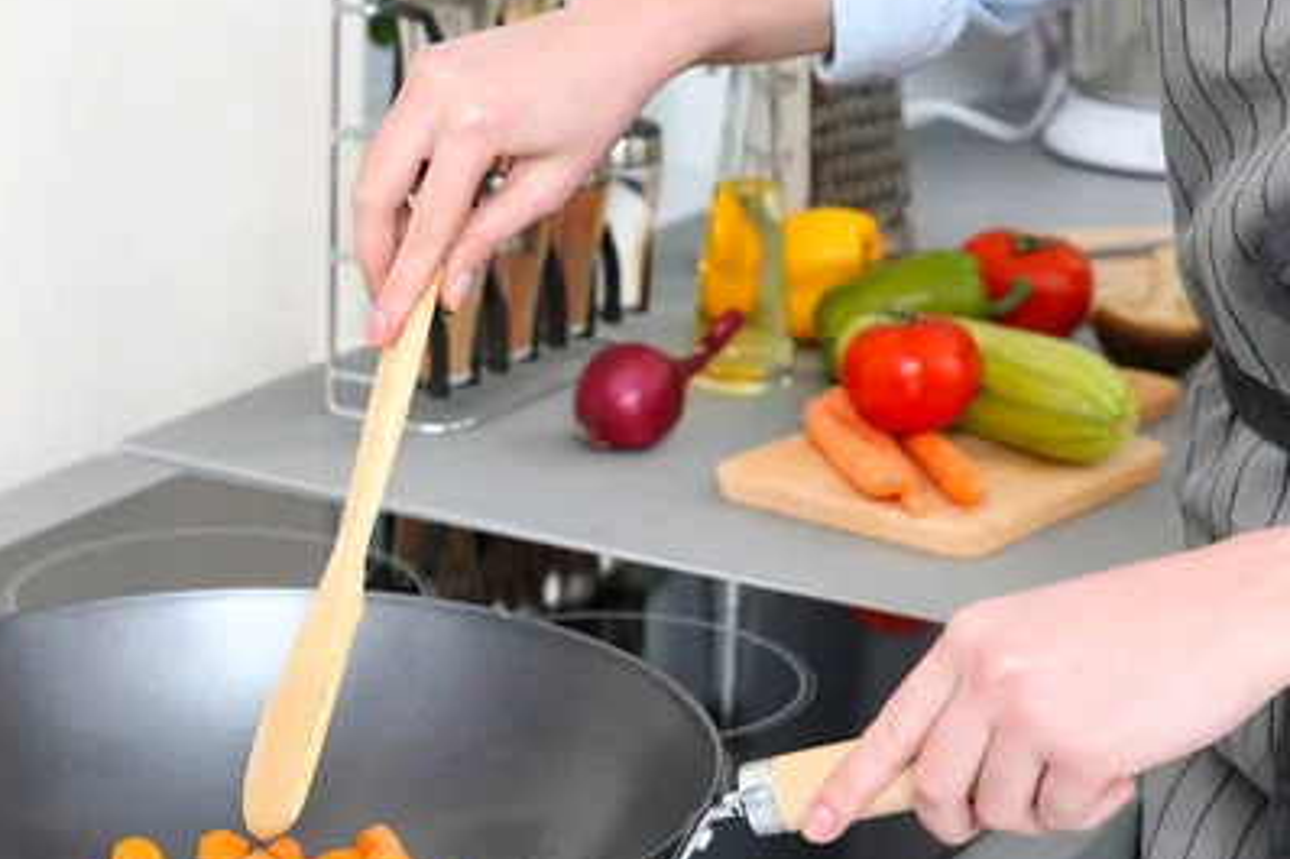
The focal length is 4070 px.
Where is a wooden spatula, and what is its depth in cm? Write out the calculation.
Pixel: (335, 601)
Edges: (264, 834), (439, 277)
Span in the image = √((439 − 264)² + (834 − 277)²) = 584 px
Actual span ≈ 21.0 cm
Depth = focal length × actual span / span in the image = 4070 × 21.0 / 584 = 146.4 cm
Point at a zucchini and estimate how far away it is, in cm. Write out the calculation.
Pixel: (1048, 397)
Edges: (954, 319), (1136, 432)
Span in the image = √((1136 − 954)² + (432 − 319)²) = 214 px
Actual span ≈ 10.2 cm
Depth = focal length × actual span / span in the image = 4070 × 10.2 / 214 = 194.0 cm
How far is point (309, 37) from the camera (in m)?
2.101
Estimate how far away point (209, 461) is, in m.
1.987
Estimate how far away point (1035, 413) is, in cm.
194.0
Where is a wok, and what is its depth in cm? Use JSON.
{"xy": [173, 760], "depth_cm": 158.5}
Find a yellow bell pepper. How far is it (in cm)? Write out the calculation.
Pixel: (805, 260)
Edges: (698, 277), (883, 241)
Span in the image = √((883 − 698)² + (277 − 241)²) = 188 px
Actual span ≈ 10.1 cm
Depth = focal length × actual span / span in the image = 4070 × 10.1 / 188 = 218.7 cm
